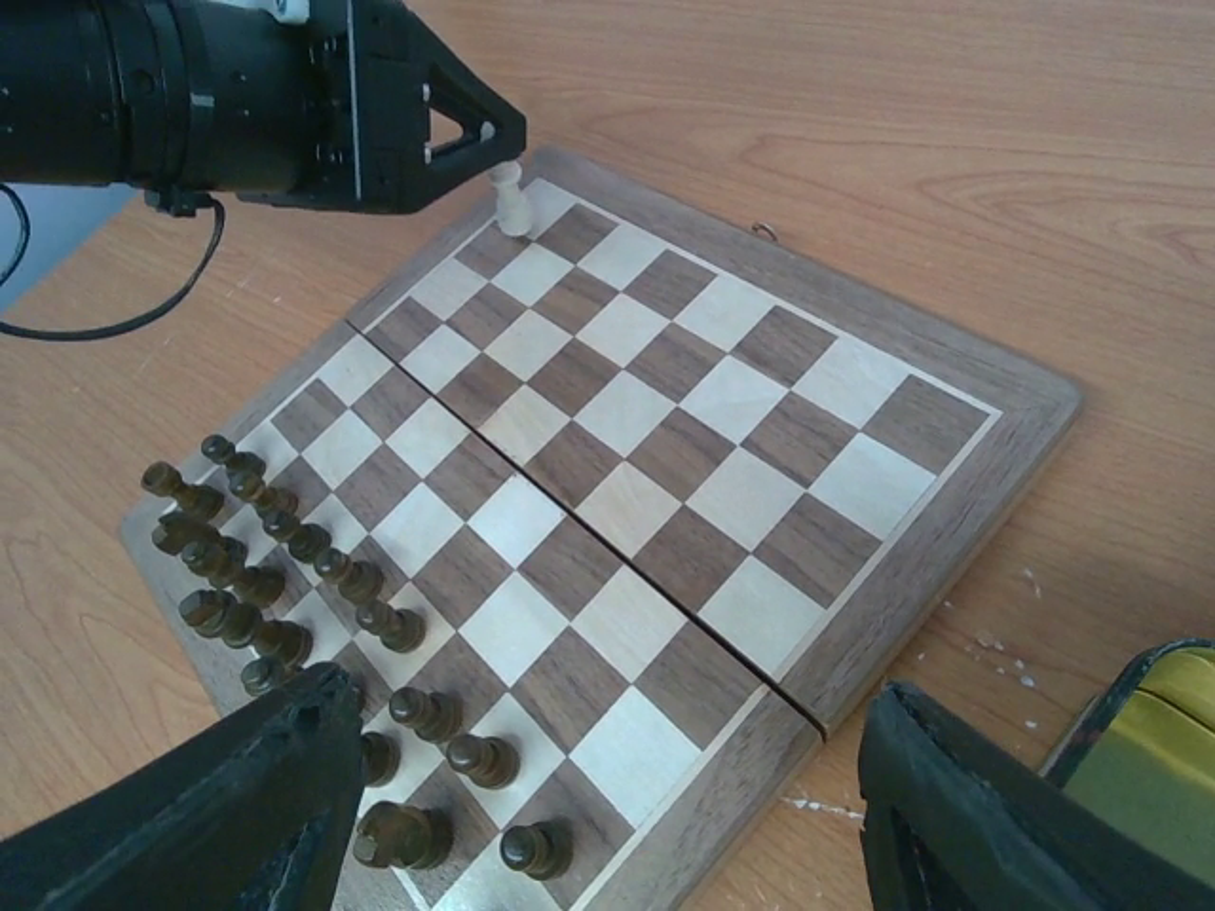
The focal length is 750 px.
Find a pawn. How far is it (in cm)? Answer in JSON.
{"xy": [486, 760], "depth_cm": 22.0}
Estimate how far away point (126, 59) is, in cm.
19.8
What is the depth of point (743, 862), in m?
0.23
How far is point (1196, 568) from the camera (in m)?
0.23
